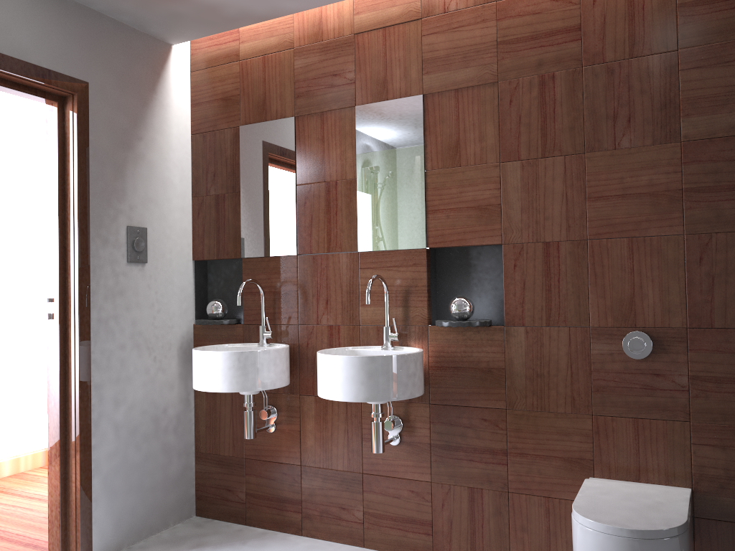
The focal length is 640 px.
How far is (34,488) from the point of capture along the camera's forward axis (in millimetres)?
3664

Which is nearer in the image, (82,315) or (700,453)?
(700,453)

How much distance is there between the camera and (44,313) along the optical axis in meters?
4.20

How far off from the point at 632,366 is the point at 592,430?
0.28 meters

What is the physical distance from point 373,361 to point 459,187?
794 millimetres

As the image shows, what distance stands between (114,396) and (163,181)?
3.35 ft

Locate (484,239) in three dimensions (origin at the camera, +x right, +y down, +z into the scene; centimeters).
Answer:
(46, -14, 250)

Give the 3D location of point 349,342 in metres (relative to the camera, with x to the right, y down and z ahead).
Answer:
(-0.08, 0.29, 2.77)

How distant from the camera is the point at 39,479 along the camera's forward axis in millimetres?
3837

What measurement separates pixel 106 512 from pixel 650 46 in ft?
9.19

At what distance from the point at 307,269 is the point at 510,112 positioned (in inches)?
43.4

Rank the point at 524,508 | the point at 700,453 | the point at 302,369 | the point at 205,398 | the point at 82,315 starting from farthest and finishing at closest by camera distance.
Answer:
the point at 205,398, the point at 302,369, the point at 82,315, the point at 524,508, the point at 700,453

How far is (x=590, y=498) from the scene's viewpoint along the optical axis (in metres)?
2.00

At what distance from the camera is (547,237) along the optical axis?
2.39 m

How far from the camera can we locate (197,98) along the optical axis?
3192 mm

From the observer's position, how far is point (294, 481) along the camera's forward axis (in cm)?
289

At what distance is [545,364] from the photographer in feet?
7.82

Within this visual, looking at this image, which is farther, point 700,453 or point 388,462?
point 388,462

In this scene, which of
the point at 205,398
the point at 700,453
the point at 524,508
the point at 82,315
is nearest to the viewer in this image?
the point at 700,453

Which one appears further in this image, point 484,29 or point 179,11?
point 179,11

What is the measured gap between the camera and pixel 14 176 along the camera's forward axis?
4042 millimetres

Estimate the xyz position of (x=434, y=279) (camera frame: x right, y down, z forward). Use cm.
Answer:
(28, 2, 270)

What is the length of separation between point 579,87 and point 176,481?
249 centimetres
